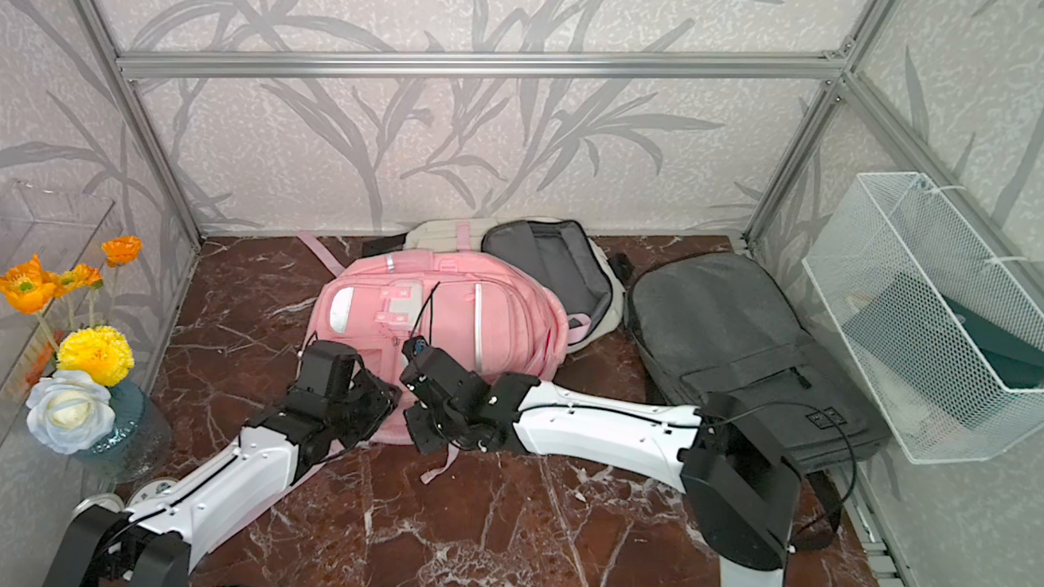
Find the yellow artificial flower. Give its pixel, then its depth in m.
(103, 353), 0.681 m
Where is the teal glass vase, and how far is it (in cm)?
(127, 456), 88.6 cm
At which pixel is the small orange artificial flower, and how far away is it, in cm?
(118, 252), 75.0 cm
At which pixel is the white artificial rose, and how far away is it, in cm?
(85, 416), 61.3 cm
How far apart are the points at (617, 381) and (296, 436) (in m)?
0.605
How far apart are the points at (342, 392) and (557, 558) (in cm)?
39.9
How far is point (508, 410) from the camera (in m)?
0.619
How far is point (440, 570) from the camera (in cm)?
81.8
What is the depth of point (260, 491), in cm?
56.3
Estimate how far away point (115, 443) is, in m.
0.825
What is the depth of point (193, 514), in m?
0.477
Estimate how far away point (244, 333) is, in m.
1.080
